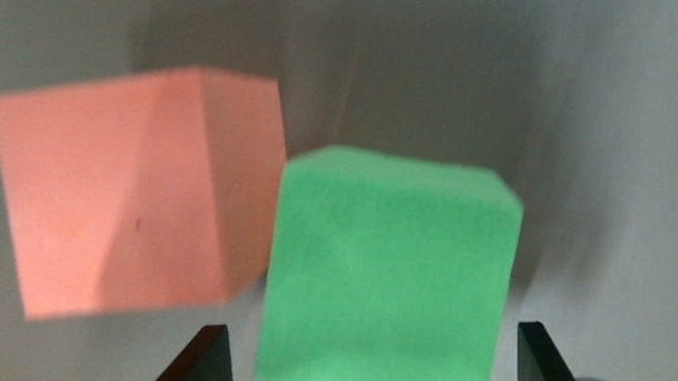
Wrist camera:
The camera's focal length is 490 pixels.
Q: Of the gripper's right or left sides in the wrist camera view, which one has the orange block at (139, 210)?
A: left
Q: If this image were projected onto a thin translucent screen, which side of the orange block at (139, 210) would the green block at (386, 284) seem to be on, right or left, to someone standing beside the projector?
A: right
